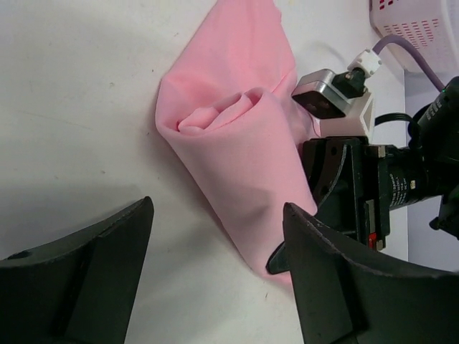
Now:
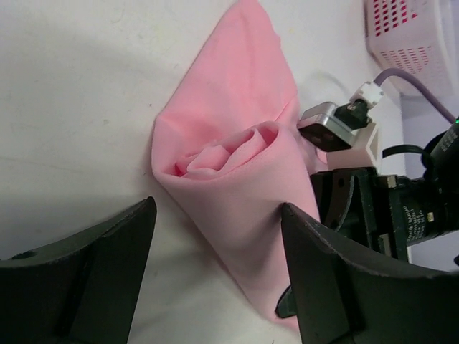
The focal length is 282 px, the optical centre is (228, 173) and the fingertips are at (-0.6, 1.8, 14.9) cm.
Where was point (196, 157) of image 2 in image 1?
[188, 116]
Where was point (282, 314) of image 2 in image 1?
[273, 271]
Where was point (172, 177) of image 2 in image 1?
[172, 131]
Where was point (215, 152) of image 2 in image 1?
[205, 112]
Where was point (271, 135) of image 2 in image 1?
[256, 98]
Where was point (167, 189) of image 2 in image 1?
[168, 140]
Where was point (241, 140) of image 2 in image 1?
[229, 102]
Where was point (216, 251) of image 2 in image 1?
[208, 201]
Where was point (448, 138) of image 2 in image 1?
[433, 107]
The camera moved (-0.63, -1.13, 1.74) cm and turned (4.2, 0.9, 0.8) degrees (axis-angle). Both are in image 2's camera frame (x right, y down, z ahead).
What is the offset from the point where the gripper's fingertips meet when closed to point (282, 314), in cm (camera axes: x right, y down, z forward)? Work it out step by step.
Match in image 1: (273, 271)
Lens distortion: too large to triangulate
Depth ≈ 21.0 cm
Right of the camera = (x − centre x) × depth / focal length = (282 − 228) × 21.0 / 282 = 4.0 cm
Down from the camera = (y − centre y) × depth / focal length = (314 − 173) × 21.0 / 282 = 10.5 cm
Offset = (right, down, depth) − fingertips = (4.0, 10.5, 21.0) − (-0.6, 1.8, 14.9) = (4.6, 8.7, 6.1) cm
Is that point where the fingertips would close? no
